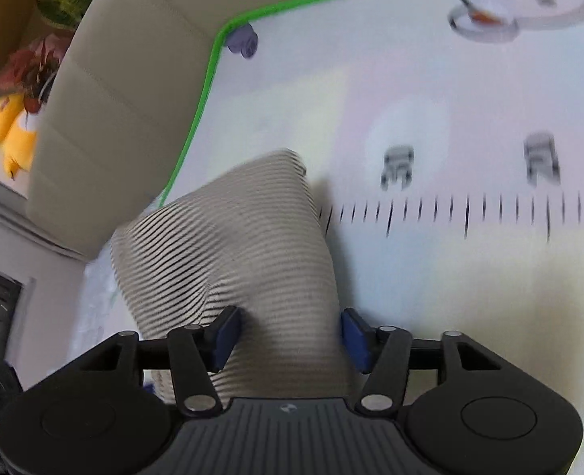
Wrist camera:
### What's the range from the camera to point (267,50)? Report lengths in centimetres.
Around 30.5 centimetres

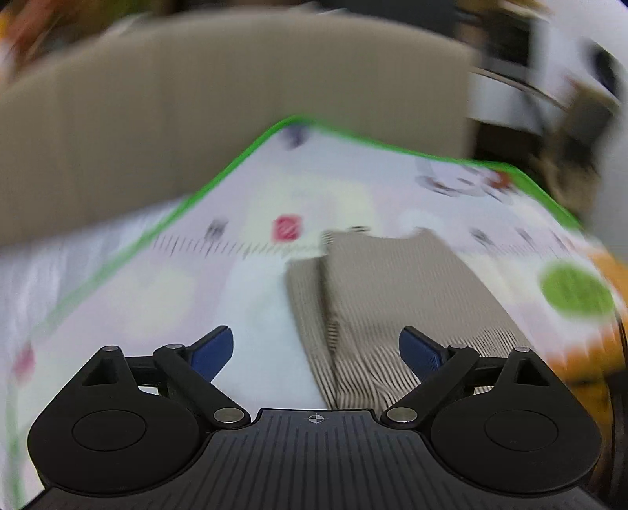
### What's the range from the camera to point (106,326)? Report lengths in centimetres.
Around 24.4 centimetres

